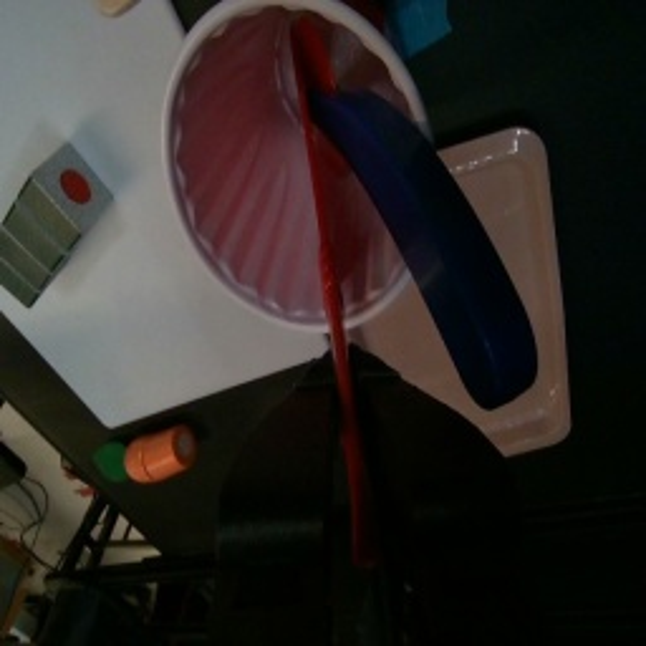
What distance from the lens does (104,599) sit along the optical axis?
2.248ft

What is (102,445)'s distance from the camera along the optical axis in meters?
0.464

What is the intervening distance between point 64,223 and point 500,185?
0.924 feet

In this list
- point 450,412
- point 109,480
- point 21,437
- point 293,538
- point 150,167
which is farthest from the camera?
point 21,437

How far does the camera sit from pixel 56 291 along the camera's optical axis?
0.344m

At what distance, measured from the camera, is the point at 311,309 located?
17.6 centimetres

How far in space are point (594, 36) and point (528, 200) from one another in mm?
69

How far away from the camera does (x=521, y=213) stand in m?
0.246

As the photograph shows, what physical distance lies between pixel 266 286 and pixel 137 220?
0.549ft

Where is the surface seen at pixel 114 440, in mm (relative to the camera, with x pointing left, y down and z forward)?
(243, 101, 452)

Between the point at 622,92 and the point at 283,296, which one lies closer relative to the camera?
the point at 283,296

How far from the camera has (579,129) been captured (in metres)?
0.220

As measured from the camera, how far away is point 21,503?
2285mm

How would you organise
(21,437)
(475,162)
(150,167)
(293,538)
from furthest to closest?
(21,437) > (150,167) > (475,162) > (293,538)

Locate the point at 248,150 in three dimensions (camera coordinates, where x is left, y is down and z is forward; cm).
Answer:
(3.8, -6.4, 19.2)

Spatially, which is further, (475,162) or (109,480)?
(109,480)

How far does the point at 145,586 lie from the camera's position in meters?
0.644

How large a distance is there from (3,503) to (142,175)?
2.836 meters

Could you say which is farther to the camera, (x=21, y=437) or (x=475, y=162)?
(x=21, y=437)

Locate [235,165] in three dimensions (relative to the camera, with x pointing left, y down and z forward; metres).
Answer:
(0.042, -0.056, 0.185)

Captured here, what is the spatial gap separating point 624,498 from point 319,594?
420mm

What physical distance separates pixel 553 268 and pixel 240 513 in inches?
10.17

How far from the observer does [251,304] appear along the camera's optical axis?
0.573ft
